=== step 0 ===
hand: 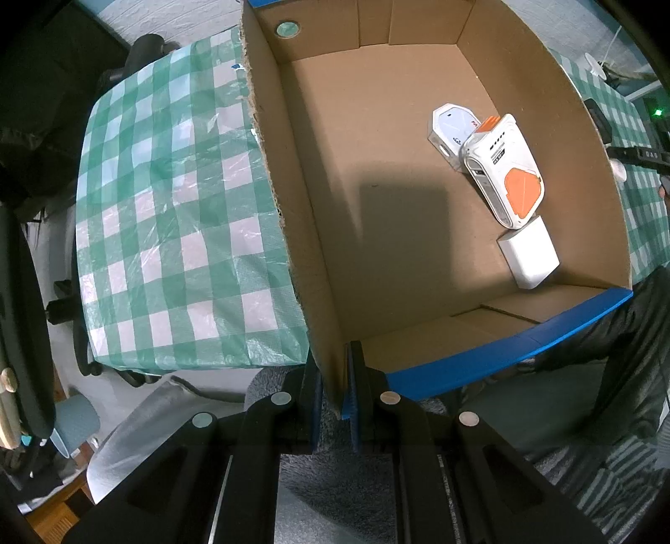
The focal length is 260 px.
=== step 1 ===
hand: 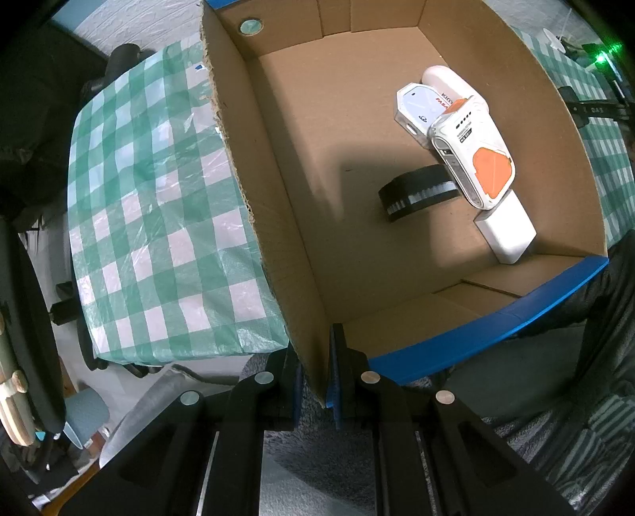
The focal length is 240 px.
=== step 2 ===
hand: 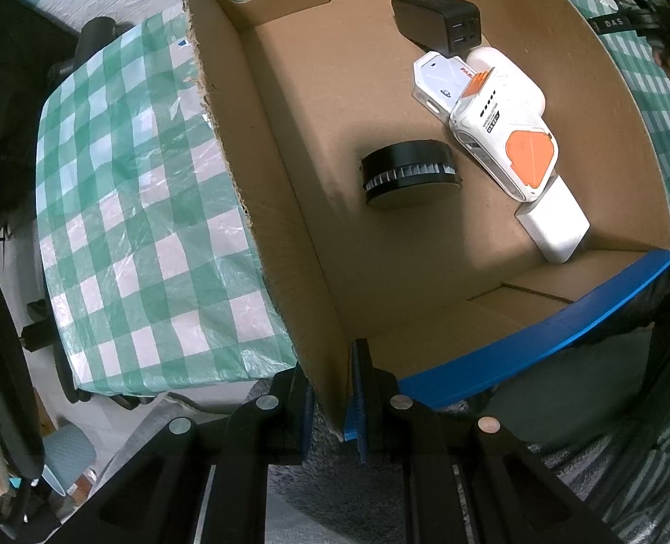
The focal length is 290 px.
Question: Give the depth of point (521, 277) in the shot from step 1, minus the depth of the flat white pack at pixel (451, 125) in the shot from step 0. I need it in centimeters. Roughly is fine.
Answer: -4 cm

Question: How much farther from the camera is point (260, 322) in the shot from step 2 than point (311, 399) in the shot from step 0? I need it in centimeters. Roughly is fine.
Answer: 13 cm

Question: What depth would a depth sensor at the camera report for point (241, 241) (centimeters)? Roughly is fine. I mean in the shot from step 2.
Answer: approx. 21 cm

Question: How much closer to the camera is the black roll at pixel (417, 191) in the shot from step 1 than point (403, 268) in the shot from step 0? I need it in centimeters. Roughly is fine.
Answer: 6 cm

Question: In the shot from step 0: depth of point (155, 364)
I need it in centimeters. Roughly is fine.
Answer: approx. 22 cm

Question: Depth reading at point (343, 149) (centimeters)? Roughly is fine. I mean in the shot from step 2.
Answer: approx. 19 cm

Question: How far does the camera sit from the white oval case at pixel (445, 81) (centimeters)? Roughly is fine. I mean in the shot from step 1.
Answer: approx. 15 cm

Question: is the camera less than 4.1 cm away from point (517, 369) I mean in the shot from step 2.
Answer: no

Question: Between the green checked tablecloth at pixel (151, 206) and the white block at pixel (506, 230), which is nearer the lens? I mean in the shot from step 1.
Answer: the white block

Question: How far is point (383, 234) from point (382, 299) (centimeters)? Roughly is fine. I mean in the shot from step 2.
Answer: approx. 5 cm

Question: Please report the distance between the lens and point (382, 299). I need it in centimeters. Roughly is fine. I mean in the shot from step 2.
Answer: approx. 20 cm

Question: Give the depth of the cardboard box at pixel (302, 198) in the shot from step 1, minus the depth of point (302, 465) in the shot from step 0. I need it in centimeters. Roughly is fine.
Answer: 5 cm

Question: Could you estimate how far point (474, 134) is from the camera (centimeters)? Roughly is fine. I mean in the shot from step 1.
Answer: approx. 14 cm

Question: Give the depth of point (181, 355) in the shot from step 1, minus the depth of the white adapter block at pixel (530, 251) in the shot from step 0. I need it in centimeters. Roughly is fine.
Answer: 4 cm

